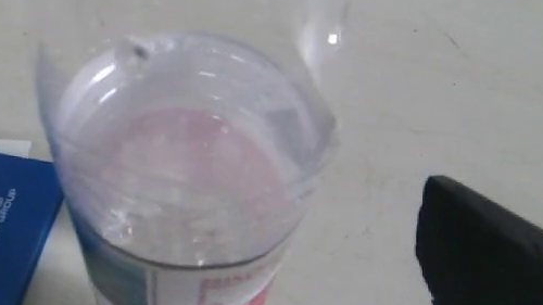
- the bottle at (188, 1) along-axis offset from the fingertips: 10 inches
